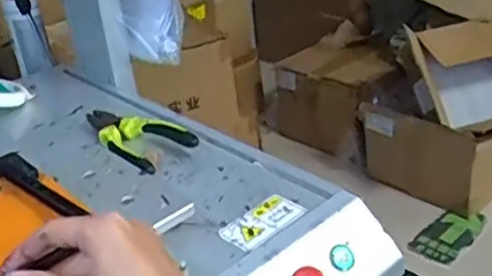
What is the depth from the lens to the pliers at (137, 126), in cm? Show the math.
Edges: (89, 123), (199, 139)
Real span parallel to the image plane ≈ 11.6 cm
Apparent span = √((199 - 89)² + (139 - 123)²) = 111 px
Focal length ≈ 640 px
Depth = focal length · real span / apparent span = 640 · 11.6 / 111 = 66.9 cm
